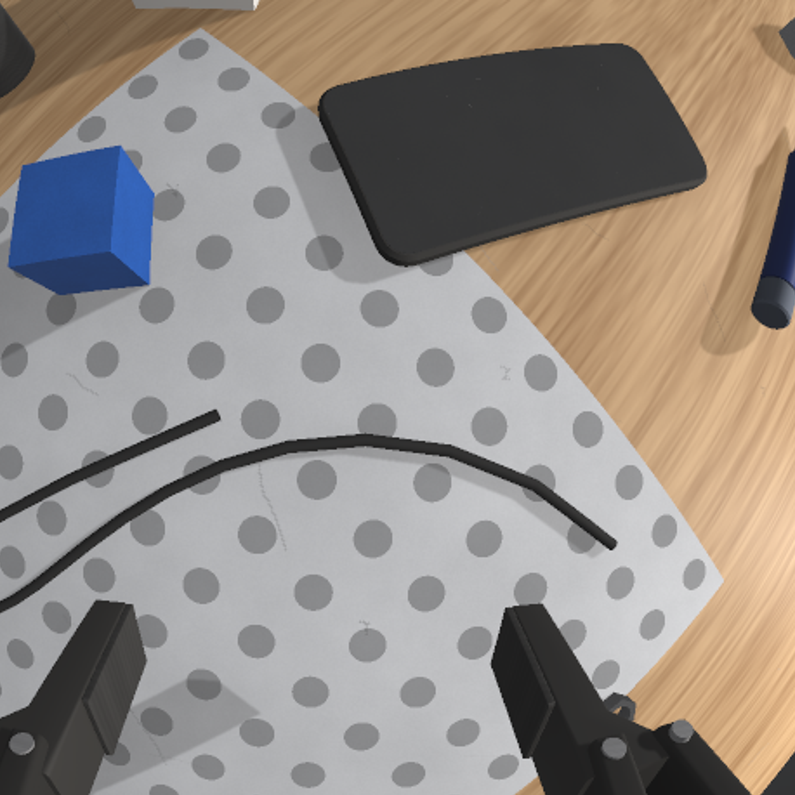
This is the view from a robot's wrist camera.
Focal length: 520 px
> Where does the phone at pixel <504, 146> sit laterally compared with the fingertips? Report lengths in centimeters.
right: 6.0
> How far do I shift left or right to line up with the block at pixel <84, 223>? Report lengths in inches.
left: 2.5
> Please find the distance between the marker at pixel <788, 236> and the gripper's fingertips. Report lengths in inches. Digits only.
8.9
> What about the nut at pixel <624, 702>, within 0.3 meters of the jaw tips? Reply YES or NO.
YES
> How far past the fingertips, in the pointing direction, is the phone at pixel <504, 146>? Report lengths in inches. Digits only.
3.1
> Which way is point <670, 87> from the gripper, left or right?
right
